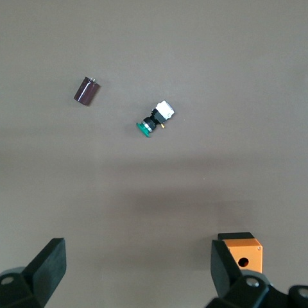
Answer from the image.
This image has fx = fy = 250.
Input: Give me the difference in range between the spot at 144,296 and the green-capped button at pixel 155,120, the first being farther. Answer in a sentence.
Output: Seen from the camera, the spot at 144,296 lies further off than the green-capped button at pixel 155,120 by about 77 mm.
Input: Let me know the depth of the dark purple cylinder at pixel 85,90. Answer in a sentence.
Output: The distance between the lens and the dark purple cylinder at pixel 85,90 is 498 mm.
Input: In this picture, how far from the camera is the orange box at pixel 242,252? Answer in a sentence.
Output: In camera coordinates, the orange box at pixel 242,252 has a depth of 499 mm.
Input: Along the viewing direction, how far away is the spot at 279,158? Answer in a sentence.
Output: From the look of it, the spot at 279,158 is 533 mm from the camera.
